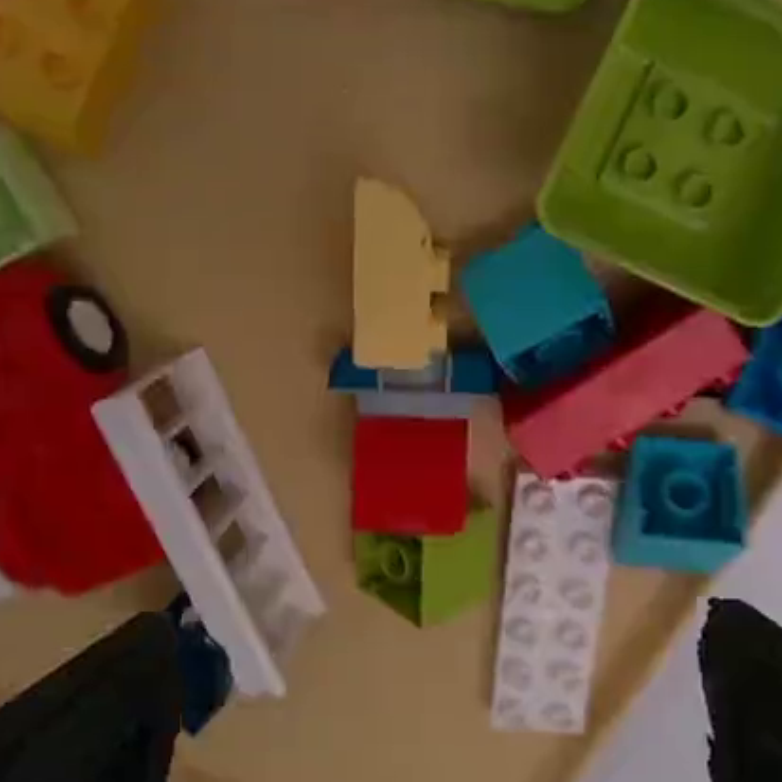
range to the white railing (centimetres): 21.1
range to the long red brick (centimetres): 19.6
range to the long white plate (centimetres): 24.1
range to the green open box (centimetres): 18.0
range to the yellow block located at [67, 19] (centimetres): 18.9
